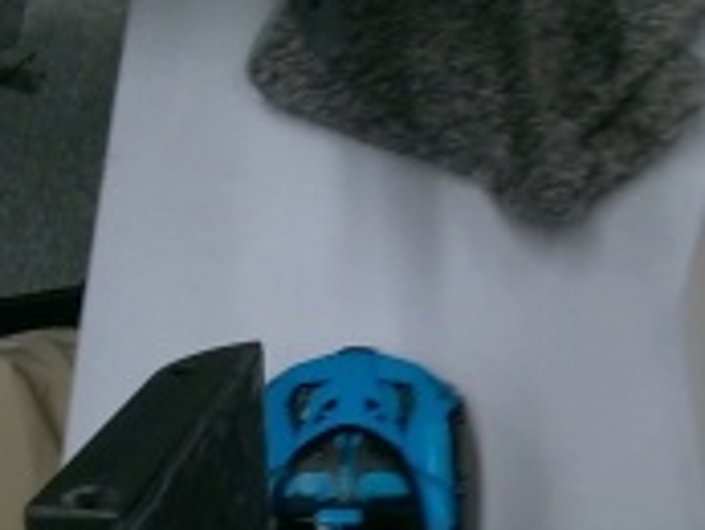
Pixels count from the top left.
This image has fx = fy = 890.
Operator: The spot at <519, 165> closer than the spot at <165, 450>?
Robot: no
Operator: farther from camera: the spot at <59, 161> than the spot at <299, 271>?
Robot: yes
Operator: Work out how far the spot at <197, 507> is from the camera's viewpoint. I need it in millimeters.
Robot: 79 millimetres
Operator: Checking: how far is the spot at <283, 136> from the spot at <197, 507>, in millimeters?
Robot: 284 millimetres
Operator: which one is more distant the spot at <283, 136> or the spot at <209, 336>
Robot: the spot at <283, 136>
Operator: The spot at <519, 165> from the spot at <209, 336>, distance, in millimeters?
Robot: 119 millimetres
